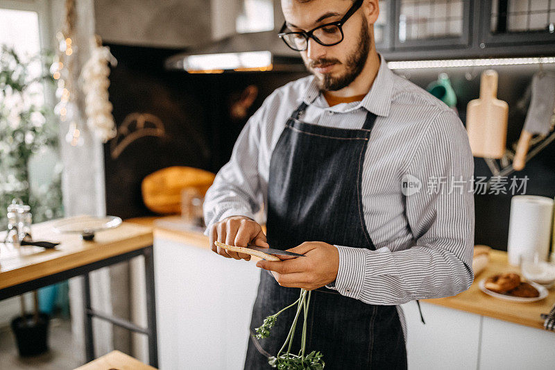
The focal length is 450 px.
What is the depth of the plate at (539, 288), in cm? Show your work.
Edges: (478, 288), (548, 293)
Real span ≈ 23.7 cm
Apparent span = √((548 - 478)² + (293 - 288)²) = 70 px
Depth = focal length · real span / apparent span = 450 · 23.7 / 70 = 152.4 cm
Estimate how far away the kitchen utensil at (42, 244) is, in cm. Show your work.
Edges: (20, 242), (57, 245)
Real span ≈ 12.0 cm
Apparent span = √((57 - 20)² + (245 - 242)²) = 37 px
Depth = focal length · real span / apparent span = 450 · 12.0 / 37 = 145.9 cm
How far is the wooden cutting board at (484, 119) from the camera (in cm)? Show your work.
Edges: (490, 69), (484, 158)
Real span ≈ 38.2 cm
Apparent span = √((490 - 484)² + (158 - 69)²) = 89 px
Depth = focal length · real span / apparent span = 450 · 38.2 / 89 = 193.1 cm
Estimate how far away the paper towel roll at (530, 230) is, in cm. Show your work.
Edges: (524, 195), (519, 266)
Real span ≈ 27.7 cm
Apparent span = √((524 - 519)² + (266 - 195)²) = 71 px
Depth = focal length · real span / apparent span = 450 · 27.7 / 71 = 175.6 cm
